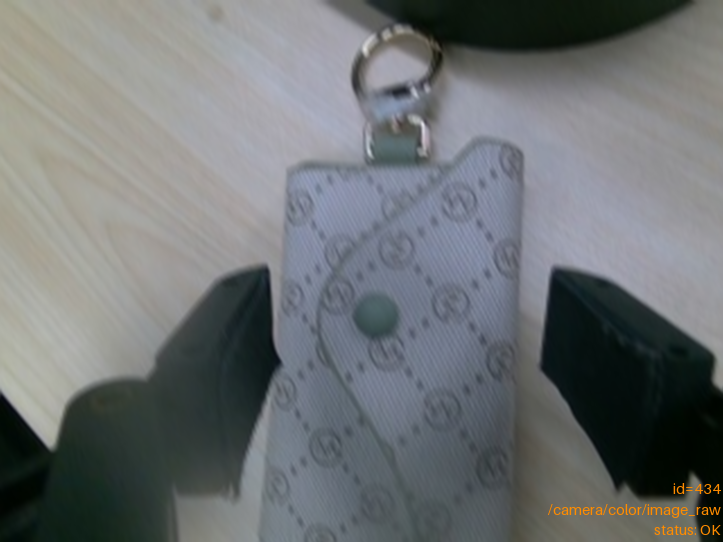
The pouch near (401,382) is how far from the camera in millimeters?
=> ~113 millimetres.
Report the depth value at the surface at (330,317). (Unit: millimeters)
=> ~117 millimetres.
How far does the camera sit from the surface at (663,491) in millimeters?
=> ~71 millimetres.
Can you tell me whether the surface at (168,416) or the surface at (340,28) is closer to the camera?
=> The surface at (168,416).
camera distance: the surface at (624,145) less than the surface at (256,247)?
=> Yes.
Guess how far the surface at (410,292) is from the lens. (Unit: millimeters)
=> ~116 millimetres.
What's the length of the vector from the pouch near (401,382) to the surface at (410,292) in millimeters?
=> ~21 millimetres.
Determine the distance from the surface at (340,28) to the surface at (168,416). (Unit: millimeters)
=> ~132 millimetres.
